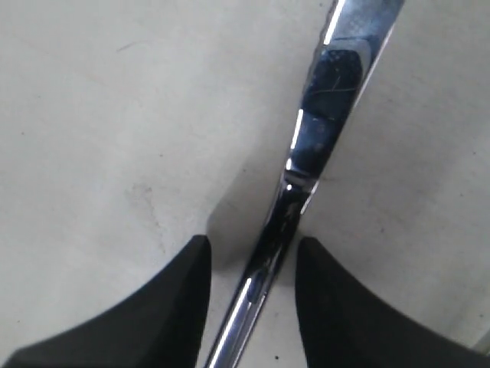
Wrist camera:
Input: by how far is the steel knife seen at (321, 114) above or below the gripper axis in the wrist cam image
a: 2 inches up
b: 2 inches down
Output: a
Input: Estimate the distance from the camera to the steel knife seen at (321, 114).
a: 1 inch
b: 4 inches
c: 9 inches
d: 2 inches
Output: b
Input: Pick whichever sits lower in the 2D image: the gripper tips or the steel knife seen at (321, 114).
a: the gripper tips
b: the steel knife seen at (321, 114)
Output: a
